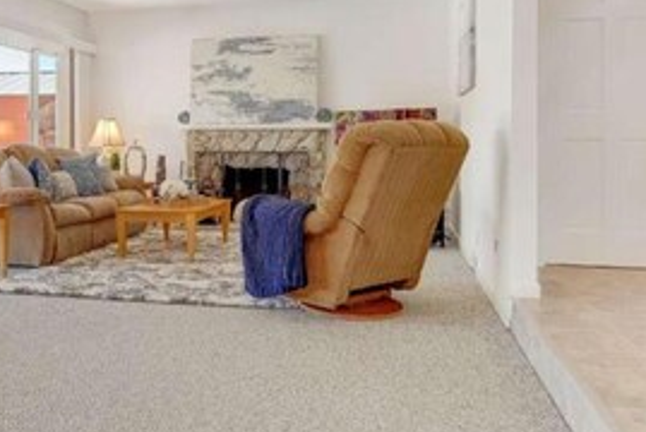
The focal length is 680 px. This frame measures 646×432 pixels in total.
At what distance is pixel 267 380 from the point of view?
2.66m

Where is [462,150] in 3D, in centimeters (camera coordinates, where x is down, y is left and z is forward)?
(-36, -70, 364)

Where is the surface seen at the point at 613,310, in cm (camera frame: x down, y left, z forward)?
(41, -130, 340)

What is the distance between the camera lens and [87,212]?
17.1 feet

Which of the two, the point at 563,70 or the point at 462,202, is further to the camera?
the point at 462,202

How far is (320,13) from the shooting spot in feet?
23.6

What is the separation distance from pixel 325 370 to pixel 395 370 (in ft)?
0.90

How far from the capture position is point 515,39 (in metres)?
3.33

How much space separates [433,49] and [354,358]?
15.8 ft

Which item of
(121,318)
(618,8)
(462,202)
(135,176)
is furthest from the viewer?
(135,176)

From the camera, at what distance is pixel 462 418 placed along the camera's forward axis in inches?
93.9

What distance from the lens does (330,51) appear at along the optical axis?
7217 mm

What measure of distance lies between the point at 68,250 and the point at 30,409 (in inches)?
115

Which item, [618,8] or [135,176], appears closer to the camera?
[618,8]

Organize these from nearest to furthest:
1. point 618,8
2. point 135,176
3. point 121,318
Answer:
point 121,318 < point 618,8 < point 135,176

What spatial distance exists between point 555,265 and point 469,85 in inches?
53.7

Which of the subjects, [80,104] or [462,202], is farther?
[80,104]

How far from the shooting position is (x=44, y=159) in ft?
18.1

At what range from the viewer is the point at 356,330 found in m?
3.42

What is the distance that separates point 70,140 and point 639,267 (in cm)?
558

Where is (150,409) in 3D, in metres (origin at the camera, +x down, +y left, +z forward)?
(0.65, 0.60, 2.32)

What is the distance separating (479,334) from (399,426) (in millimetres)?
1192

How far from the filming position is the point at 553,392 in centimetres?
259
